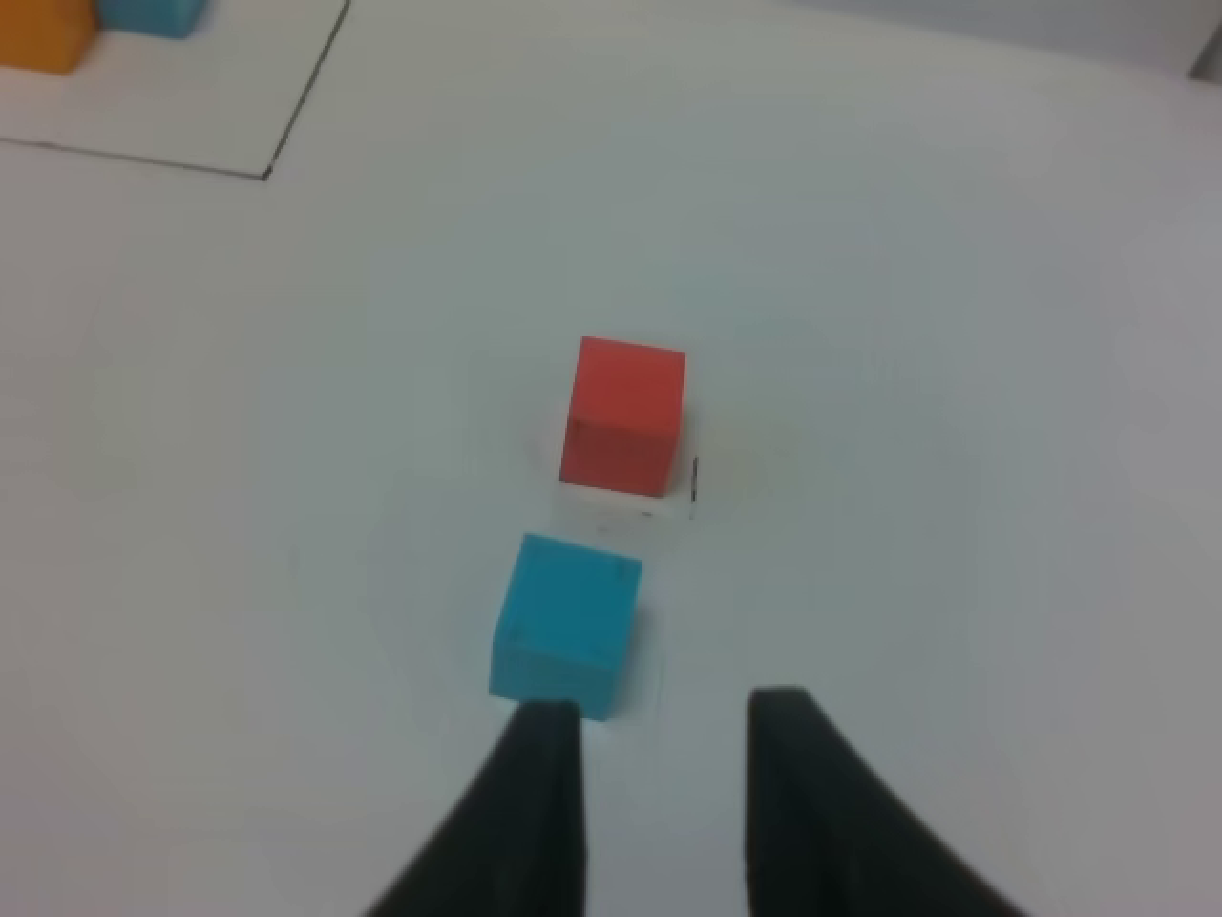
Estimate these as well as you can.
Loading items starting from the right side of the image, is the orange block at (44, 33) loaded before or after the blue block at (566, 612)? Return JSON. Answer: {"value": "after"}
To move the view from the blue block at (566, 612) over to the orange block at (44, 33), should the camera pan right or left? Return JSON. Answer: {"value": "left"}
